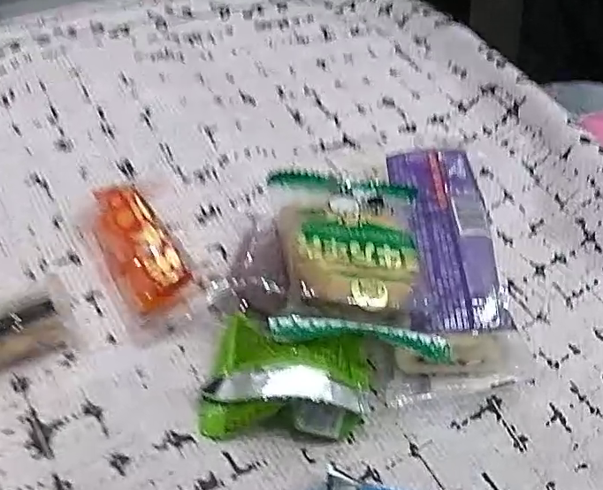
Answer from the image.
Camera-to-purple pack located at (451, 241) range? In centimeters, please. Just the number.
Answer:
26.8
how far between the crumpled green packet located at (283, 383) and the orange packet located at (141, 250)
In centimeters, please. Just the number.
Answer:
7.4
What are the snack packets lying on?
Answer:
The packets are lying on a white cloth with black dashed markings.
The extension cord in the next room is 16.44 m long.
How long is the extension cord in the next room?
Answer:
16.44 m
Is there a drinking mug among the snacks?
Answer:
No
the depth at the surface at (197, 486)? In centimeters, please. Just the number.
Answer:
20.6
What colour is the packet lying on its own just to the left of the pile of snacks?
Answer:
Orange
